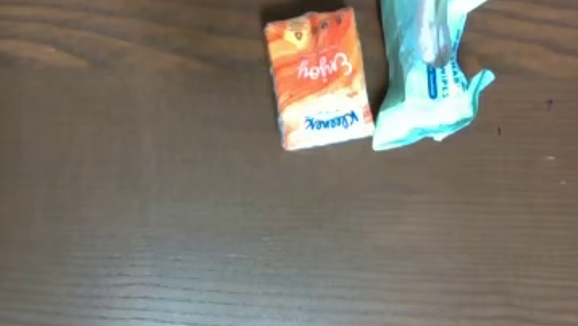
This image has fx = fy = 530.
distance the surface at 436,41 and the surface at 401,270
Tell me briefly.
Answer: Close to 0.14 meters.
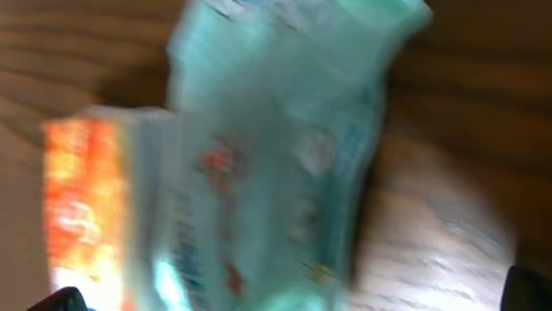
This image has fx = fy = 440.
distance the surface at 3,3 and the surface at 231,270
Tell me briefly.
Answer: Close to 0.19 meters.
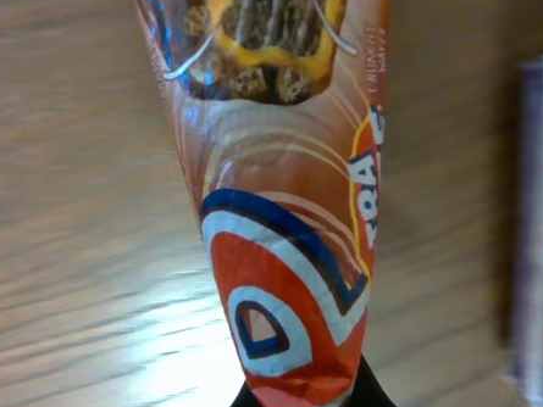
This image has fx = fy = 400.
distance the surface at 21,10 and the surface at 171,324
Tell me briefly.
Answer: Close to 0.12 meters.
